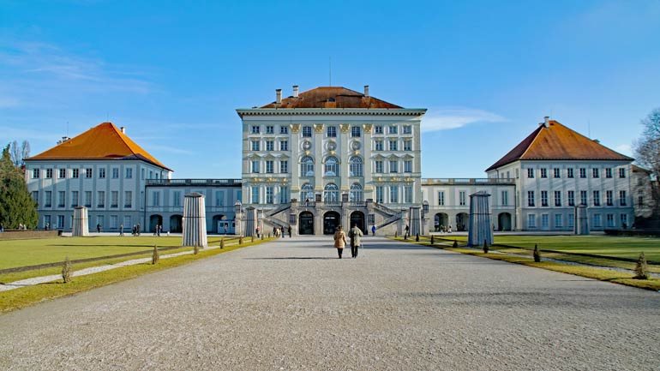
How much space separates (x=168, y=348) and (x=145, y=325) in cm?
161

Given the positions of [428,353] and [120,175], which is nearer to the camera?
[428,353]

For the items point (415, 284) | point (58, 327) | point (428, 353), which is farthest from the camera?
point (415, 284)

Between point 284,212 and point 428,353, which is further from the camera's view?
point 284,212

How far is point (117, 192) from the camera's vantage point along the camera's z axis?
6825 cm

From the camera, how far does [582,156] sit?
6844 centimetres

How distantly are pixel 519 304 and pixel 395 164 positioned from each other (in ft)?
189

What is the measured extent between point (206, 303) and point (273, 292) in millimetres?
1913

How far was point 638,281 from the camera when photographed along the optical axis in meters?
13.3

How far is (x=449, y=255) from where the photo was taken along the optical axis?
24516 millimetres

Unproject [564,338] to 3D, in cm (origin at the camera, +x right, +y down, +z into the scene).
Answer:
(309, 202, 715)

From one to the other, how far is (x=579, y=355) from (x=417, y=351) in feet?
6.15

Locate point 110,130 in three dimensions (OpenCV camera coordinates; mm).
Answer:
(-29722, -7416, 73375)

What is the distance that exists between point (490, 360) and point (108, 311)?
6.43 metres

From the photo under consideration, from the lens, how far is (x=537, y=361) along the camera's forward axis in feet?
20.1

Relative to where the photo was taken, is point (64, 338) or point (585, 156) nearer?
point (64, 338)

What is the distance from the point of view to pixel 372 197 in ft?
218

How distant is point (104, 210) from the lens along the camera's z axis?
224 feet

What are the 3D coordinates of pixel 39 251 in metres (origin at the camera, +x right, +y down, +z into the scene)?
(-13.97, 3.17, 26.05)

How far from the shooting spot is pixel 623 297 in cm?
1083

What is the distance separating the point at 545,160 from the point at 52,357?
68581 mm

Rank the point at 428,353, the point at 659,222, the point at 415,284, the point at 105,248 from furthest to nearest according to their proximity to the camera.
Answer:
the point at 659,222 → the point at 105,248 → the point at 415,284 → the point at 428,353

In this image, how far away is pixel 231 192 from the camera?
69938mm
